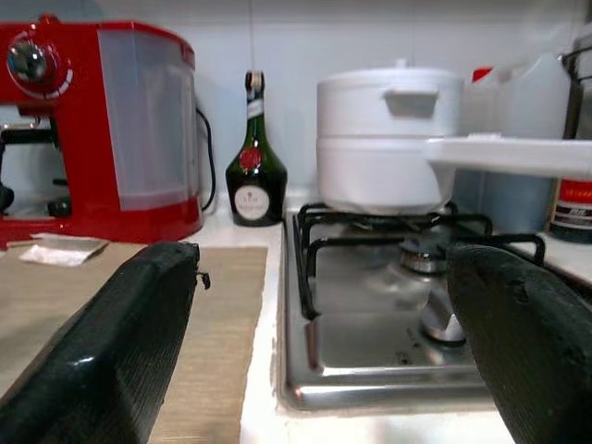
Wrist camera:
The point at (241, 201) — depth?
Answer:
That's 588 millimeters.
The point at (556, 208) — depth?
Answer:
That's 511 millimeters.
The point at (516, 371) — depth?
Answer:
That's 72 millimeters.
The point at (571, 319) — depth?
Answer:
That's 62 millimeters.
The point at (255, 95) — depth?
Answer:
That's 583 millimeters.
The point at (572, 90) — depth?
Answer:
That's 505 millimeters.
